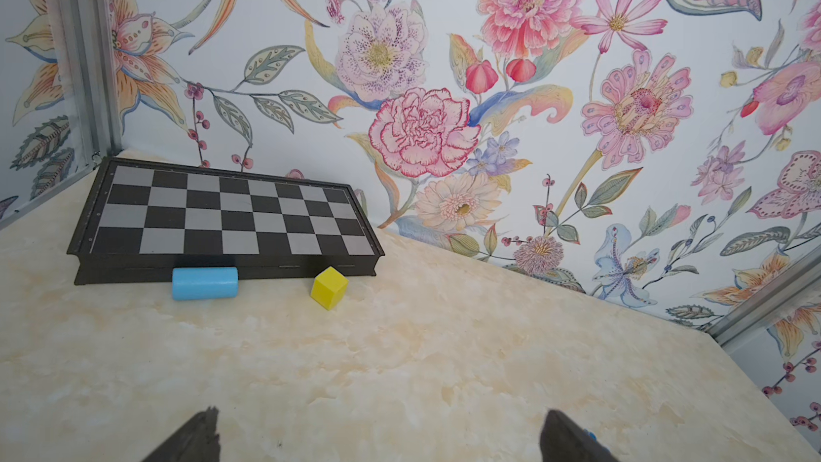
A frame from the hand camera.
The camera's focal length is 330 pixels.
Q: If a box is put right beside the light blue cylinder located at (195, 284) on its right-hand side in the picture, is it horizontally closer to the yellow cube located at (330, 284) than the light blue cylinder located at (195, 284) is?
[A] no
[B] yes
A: [B]
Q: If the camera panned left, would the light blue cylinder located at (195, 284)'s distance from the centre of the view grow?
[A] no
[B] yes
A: [A]
